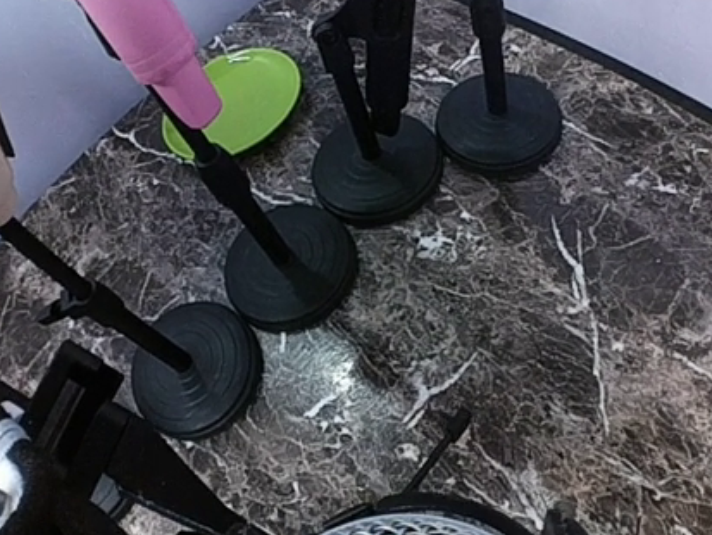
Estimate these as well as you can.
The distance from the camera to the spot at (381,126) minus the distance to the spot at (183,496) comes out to 28.0 centimetres.
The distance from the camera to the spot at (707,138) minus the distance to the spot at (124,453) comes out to 27.6 centimetres.
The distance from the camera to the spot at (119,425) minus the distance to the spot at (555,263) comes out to -26.3 centimetres.
